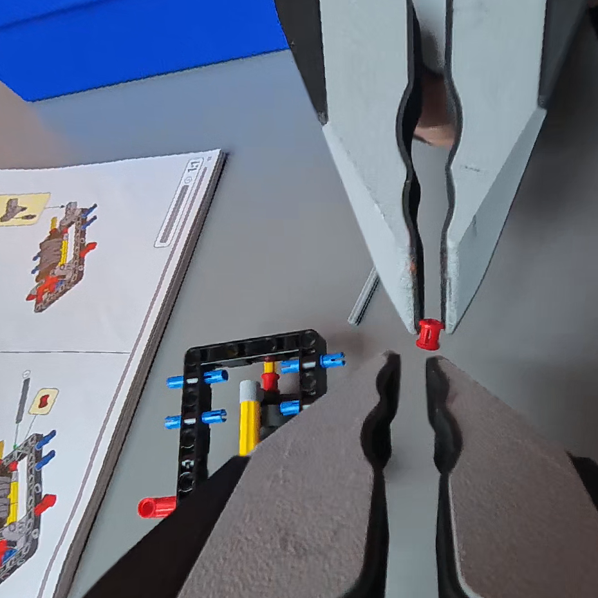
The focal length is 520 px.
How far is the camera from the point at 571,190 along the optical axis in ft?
0.735

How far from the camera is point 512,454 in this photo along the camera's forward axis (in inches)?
3.37

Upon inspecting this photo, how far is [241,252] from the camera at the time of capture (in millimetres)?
292

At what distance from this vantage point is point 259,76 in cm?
37.4

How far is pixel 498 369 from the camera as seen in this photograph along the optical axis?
7.58 inches

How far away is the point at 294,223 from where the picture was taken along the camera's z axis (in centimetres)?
28.7

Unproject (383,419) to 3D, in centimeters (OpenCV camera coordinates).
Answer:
(1.8, 2.5, 10.3)

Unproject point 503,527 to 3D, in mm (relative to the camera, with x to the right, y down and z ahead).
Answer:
(31, 35, 70)

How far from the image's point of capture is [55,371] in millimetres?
295

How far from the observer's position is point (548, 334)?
0.191 meters

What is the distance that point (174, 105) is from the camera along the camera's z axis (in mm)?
395
